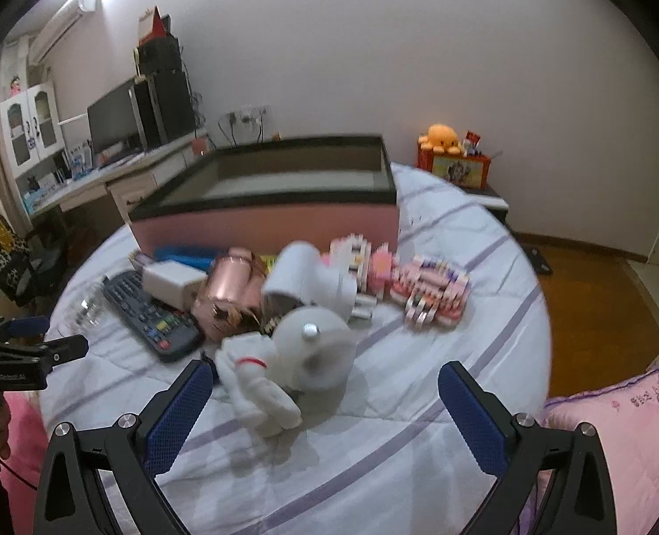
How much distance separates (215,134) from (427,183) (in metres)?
1.33

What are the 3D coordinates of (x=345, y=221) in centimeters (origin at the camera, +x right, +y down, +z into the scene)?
(1.3, -3.7, 21.4)

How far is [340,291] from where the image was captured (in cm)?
16.2

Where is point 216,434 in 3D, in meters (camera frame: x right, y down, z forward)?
(-0.060, 0.088, 0.115)

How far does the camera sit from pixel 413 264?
0.19 metres

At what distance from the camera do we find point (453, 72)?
94.1cm

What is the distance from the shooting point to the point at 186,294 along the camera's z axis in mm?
178

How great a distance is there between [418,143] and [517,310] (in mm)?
1166

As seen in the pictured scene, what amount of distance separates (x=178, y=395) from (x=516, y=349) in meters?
0.18

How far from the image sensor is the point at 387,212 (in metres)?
0.20

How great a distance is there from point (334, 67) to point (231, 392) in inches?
53.41

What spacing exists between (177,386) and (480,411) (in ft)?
0.35

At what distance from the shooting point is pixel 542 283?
3.710ft

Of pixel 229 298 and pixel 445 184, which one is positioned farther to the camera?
pixel 445 184

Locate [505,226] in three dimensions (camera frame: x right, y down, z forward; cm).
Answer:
(81.1, -20.3, 105.1)

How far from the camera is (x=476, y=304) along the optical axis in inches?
6.86

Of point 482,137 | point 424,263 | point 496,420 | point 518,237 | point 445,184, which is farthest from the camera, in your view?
point 518,237

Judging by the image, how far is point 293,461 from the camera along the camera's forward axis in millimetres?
103

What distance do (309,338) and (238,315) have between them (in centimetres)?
6.1

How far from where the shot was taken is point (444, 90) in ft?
3.33

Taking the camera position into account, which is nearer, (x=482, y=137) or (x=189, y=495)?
(x=189, y=495)

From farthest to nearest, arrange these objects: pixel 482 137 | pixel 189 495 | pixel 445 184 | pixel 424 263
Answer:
1. pixel 482 137
2. pixel 445 184
3. pixel 424 263
4. pixel 189 495
